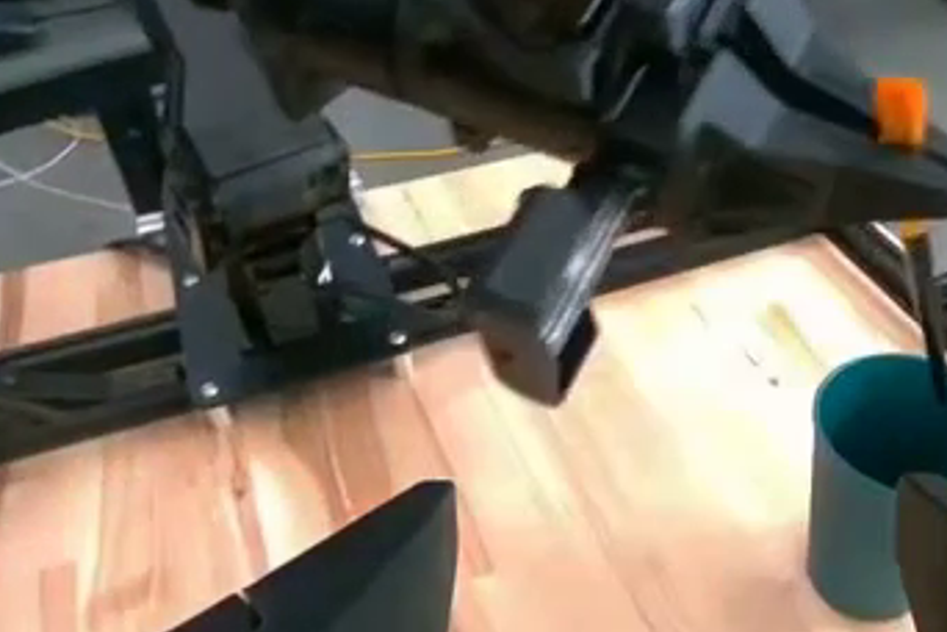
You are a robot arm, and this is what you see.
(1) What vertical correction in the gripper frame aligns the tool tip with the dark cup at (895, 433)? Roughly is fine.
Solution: down by 0.12 m
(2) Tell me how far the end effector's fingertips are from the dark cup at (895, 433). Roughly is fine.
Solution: 0.32 m
